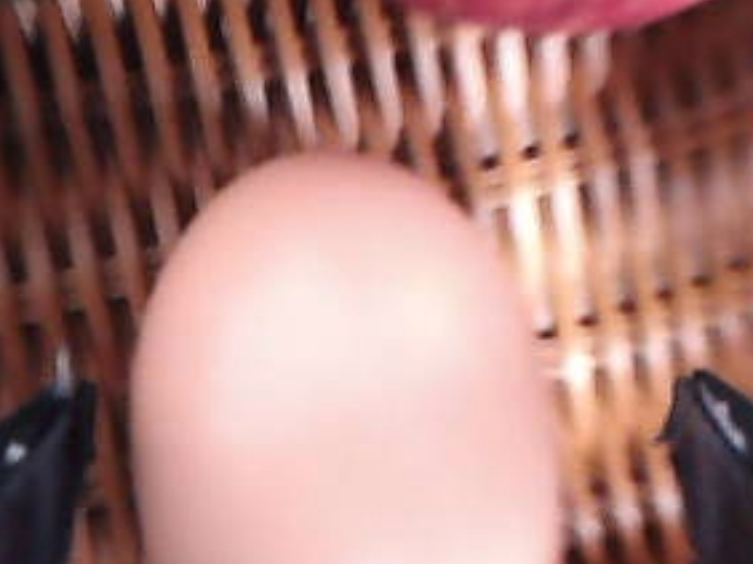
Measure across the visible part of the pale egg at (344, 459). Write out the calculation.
Actual size ~ 4.2 cm
Edge pixels: (132, 459), (559, 459)
Apparent size = 559 - 132 = 427 px
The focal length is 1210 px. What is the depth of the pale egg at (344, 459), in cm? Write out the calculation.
Distance from the camera = focal length * actual size / apparent size = 1210 * 4.2 / 427 = 11.9 cm
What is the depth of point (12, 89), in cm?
14.6
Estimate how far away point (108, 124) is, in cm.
14.8
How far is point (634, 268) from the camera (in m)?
0.154
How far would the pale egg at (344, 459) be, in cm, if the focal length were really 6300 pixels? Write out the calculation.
Distance from the camera = focal length * actual size / apparent size = 6300 * 4.2 / 427 = 62.0 cm
